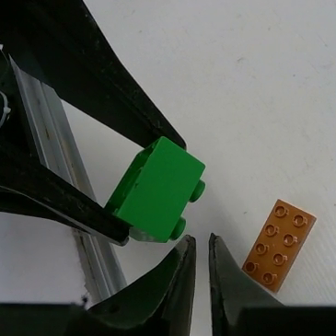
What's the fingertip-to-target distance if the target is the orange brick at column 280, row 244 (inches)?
5.2 inches.
